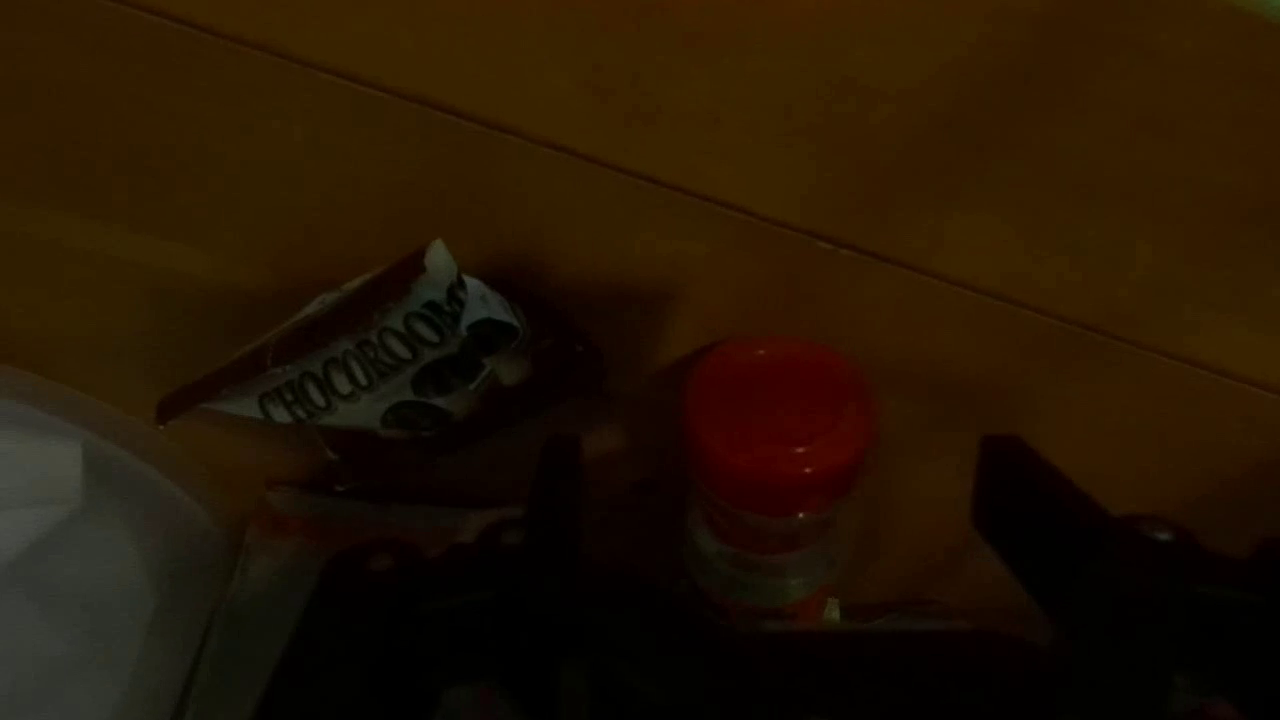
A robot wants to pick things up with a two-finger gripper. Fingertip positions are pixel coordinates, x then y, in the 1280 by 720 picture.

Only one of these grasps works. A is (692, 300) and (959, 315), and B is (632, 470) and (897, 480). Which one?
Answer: B

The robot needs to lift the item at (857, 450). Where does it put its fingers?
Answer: [[651, 468], [879, 479]]

